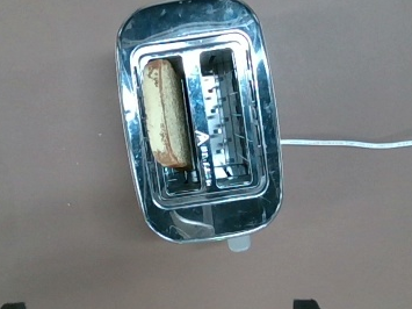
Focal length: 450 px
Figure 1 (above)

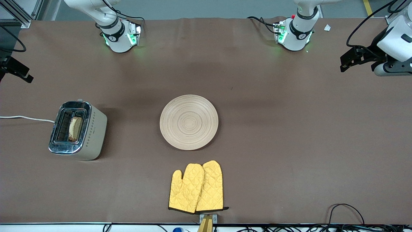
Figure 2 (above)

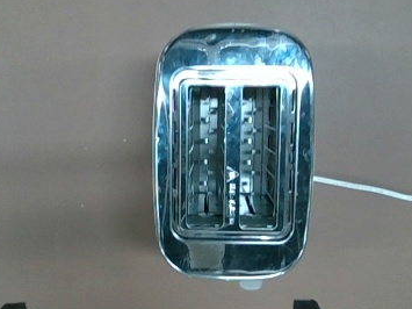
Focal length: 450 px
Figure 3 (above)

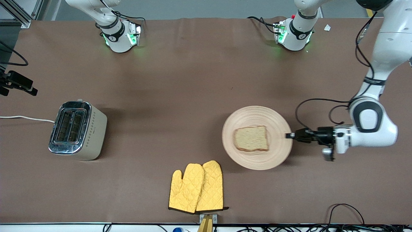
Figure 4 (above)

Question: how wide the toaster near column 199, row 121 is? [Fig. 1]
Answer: 15.4 centimetres.

